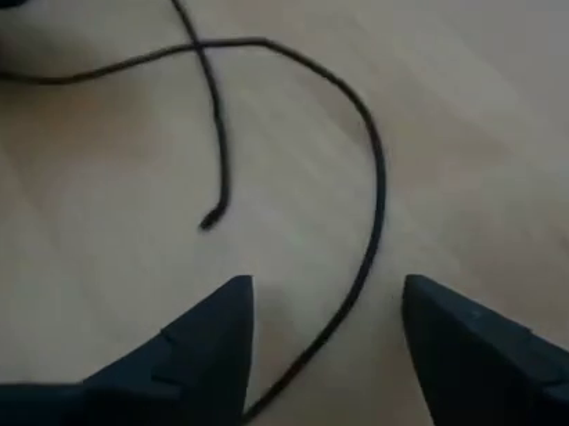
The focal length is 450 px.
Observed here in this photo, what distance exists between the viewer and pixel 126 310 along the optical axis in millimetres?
124

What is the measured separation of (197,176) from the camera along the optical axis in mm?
131

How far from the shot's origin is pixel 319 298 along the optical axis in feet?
0.379

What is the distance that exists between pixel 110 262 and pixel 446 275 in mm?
92

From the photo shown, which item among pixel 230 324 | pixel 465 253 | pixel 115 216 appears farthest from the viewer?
pixel 115 216

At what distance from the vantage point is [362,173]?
0.401ft

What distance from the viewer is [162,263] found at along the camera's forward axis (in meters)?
0.126

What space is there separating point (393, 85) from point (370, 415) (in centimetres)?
8.7

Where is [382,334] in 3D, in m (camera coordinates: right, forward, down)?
(0.024, 0.110, 0.030)

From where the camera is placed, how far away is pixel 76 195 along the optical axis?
13.7 cm

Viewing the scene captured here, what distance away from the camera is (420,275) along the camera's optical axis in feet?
0.348

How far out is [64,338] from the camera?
4.94 inches

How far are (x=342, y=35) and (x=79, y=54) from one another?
0.088 m

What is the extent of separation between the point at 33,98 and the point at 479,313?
149 mm

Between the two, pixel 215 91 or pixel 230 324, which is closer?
pixel 230 324

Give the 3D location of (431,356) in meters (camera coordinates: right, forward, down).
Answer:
(0.029, 0.088, 0.028)

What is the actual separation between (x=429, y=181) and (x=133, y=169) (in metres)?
0.086

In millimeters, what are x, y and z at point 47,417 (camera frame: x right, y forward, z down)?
(-19, 35, 16)

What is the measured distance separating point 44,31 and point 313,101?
10.2 centimetres

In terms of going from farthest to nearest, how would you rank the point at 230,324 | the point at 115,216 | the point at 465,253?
the point at 115,216 > the point at 465,253 > the point at 230,324

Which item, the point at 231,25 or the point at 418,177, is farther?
the point at 231,25

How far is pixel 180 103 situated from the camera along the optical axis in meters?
0.139
